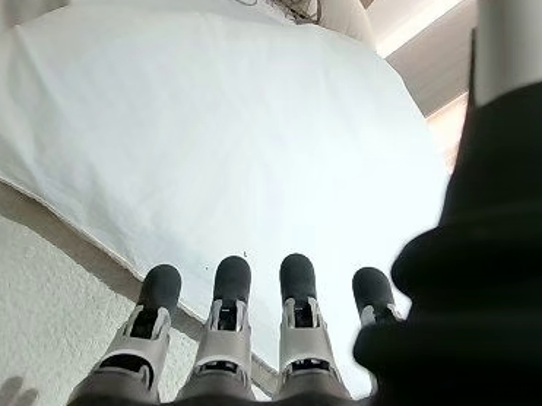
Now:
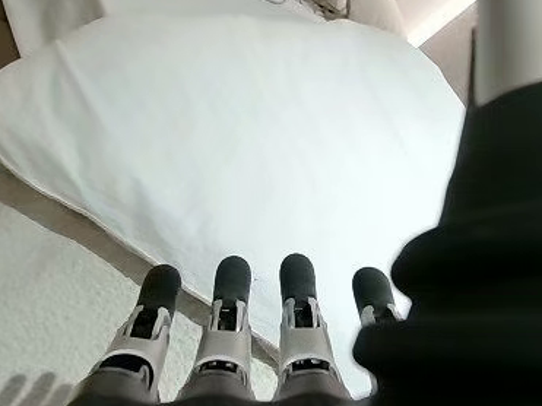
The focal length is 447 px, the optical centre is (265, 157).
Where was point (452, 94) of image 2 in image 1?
[414, 106]
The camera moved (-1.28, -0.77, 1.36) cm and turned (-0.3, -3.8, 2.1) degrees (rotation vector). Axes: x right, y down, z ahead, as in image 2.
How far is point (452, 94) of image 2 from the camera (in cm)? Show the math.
Same point in image 1: (414, 106)
Lens distortion: small
Corrected for the turn = (414, 106) rotated by (0.3, 3.8, -2.1) degrees = (446, 96)
Disparity in x = 446 - 452 = -6 px, too small to triangulate
Depth ~ 96.7 cm
